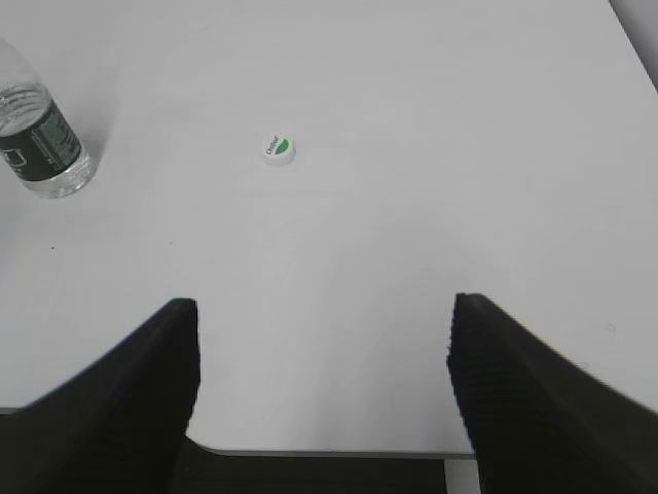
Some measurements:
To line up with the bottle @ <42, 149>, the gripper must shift left.
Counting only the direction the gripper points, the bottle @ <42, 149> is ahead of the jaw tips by 0.31 m.
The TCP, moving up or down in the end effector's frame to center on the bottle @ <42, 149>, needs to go 0.04 m down.
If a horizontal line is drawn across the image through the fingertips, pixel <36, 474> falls below it.
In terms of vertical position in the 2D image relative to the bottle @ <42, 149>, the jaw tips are further down.
